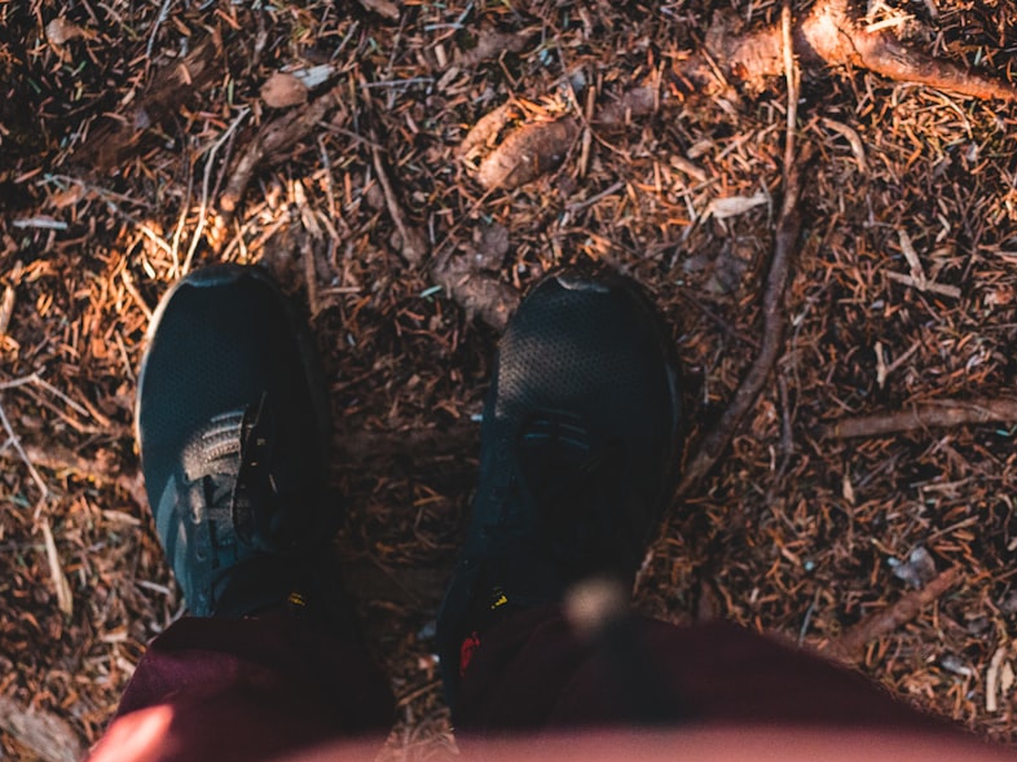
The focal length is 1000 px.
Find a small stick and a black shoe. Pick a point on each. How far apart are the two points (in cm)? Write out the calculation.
Small stick: at (767, 337), depth ≈ 56.3 cm
Black shoe: at (566, 456), depth ≈ 59.7 cm
Gap across the image ≈ 12.8 cm
Depth gap = 59.7 - 56.3 = 3.4 cm
Straight-line distance = √(gap across the image² + depth gap²) = √(12.8² + 3.4²) = 13.2 cm
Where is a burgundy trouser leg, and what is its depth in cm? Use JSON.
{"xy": [664, 675], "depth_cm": 39.4}
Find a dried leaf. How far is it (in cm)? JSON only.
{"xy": [527, 154], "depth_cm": 56.1}
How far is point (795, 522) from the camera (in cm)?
57.9
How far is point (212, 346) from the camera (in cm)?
58.5
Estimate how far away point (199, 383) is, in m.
0.598
